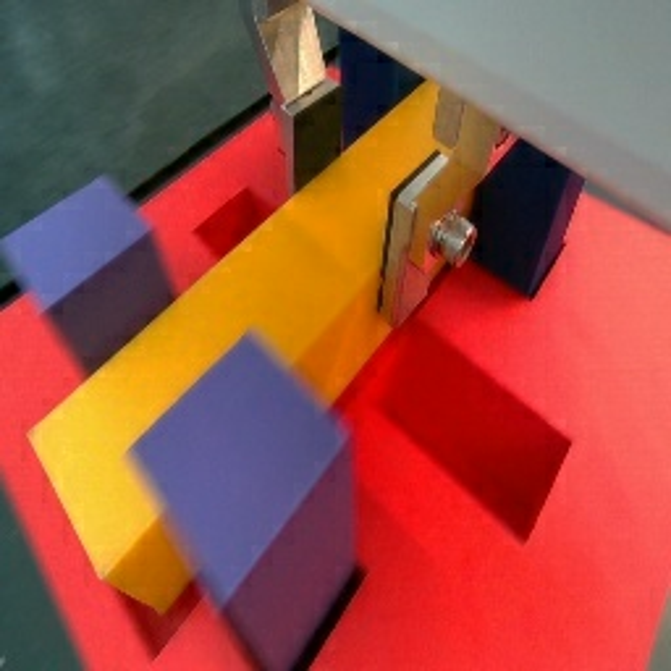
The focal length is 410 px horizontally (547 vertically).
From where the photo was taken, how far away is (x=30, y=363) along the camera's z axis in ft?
0.52

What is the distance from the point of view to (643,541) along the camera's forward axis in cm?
11.6

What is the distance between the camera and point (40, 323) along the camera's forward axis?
169 millimetres

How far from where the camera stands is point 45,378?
155 millimetres

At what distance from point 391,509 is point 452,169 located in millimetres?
76

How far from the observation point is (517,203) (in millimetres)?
144

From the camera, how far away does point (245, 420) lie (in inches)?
3.01

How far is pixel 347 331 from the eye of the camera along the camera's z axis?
0.412 ft

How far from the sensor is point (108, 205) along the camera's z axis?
11.3cm

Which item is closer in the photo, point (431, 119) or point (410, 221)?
point (410, 221)

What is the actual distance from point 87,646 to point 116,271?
0.250ft

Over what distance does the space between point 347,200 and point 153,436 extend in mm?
88

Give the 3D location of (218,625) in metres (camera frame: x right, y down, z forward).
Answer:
(-0.029, 0.058, 0.109)

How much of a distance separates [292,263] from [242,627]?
77 mm

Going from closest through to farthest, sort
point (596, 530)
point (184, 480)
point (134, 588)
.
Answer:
point (184, 480), point (134, 588), point (596, 530)

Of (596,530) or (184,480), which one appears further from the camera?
(596,530)

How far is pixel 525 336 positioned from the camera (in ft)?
0.50

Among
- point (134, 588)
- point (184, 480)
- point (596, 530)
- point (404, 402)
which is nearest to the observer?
point (184, 480)

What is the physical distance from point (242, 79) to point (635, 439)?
32.4cm

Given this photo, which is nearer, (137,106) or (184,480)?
(184,480)

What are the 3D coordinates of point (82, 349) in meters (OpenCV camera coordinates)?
(-0.065, 0.002, 0.109)

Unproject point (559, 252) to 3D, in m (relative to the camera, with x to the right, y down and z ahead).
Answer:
(0.097, -0.027, 0.170)

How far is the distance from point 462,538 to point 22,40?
1.090 ft
